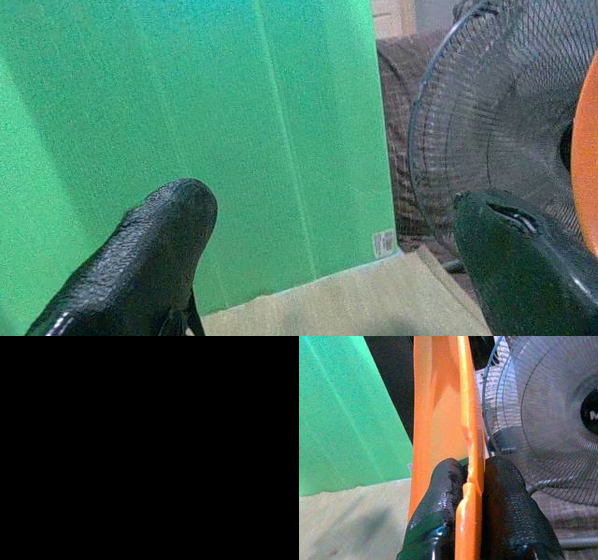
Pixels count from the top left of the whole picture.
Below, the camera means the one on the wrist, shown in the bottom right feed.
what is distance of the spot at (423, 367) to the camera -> 0.179 meters
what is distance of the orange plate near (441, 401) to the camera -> 0.168 meters
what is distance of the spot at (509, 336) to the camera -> 0.412 meters
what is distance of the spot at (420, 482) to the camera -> 0.211 meters
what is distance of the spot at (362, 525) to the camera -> 0.371 meters
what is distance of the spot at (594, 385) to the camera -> 0.396 meters
